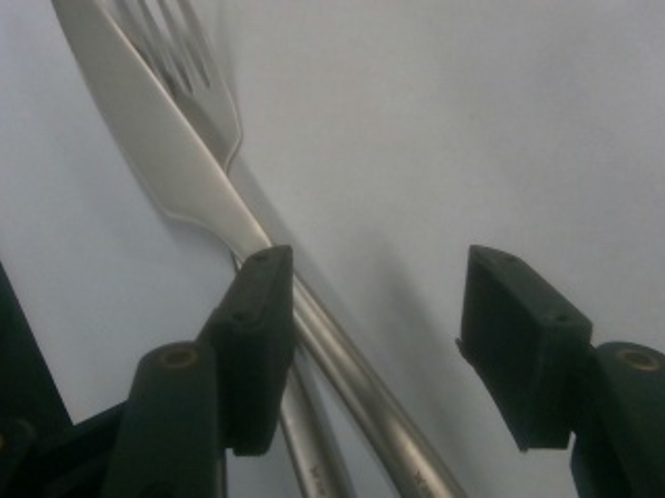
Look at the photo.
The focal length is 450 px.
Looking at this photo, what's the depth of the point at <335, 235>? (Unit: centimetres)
Roughly 14.2 cm
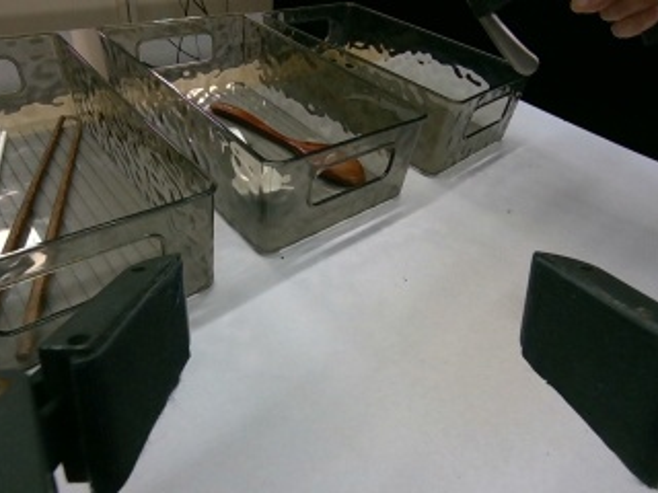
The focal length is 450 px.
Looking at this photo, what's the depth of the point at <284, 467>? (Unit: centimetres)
Roughly 21.1 cm
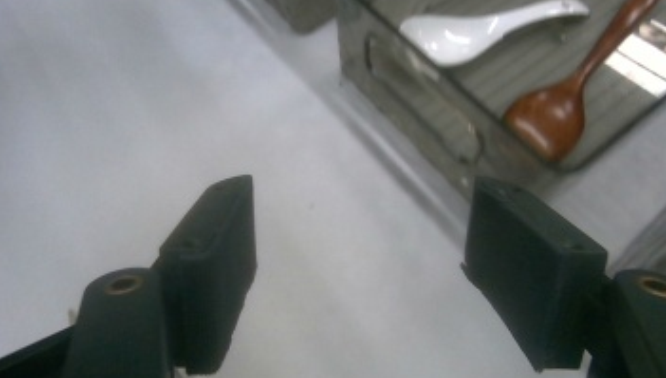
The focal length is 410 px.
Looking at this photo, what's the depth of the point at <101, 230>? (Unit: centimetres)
Roughly 24.1 cm
